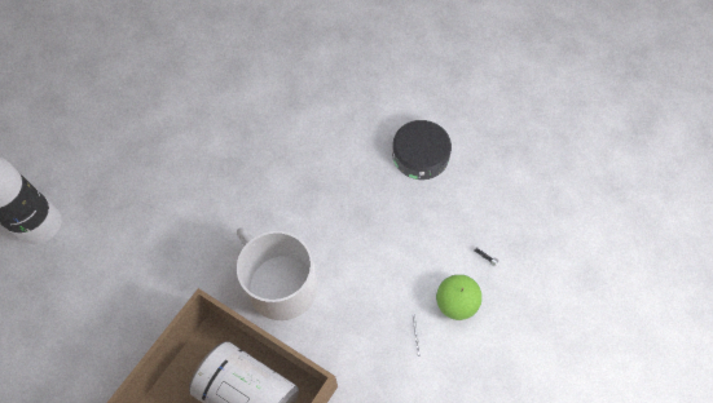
From this vantage point, how far off is point 119,341?
A. 20 inches
B. 35 inches
-> B.
Ranking the can at 243,390 and the mug at 277,274 by distance from the camera, which comes out farther?
A. the can
B. the mug
-> B.
i need the depth for point 163,264
A. 68 inches
B. 37 inches
C. 231 inches
D. 125 inches
-> B.
Estimate the camera's range to point 228,136.
A. 40 inches
B. 19 inches
-> A.
Find the real distance, not the image one, between point 549,96 and the can at 243,390.
A. 13 inches
B. 25 inches
C. 47 inches
D. 7 inches
-> B.
